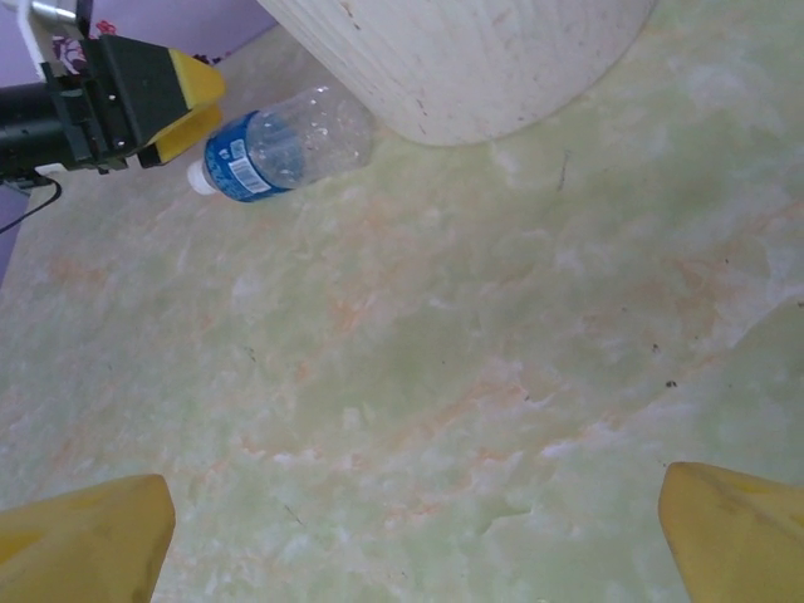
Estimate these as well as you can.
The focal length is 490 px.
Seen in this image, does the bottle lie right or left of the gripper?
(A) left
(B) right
(A) left

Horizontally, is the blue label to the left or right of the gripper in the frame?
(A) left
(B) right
(A) left

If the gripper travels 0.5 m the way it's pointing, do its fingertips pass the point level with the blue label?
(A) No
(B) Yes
(B) Yes

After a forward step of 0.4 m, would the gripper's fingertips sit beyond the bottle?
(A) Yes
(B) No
(A) Yes

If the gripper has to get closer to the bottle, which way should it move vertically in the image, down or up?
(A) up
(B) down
(A) up

